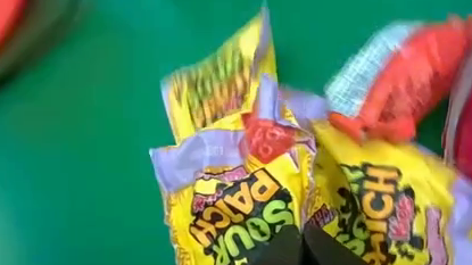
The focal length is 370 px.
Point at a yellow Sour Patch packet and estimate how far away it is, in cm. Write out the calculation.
Location: (210, 88)
Edge pixels: (169, 122), (273, 46)
Size in the image = √((273 - 169)² + (122 - 46)²) = 129 px
Real size ≈ 6.0 cm
Distance from the camera = focal length · real size / size in the image = 370 · 6.0 / 129 = 17.2 cm
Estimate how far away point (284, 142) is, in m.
0.121
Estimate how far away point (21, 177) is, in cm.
22.3
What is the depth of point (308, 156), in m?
0.118
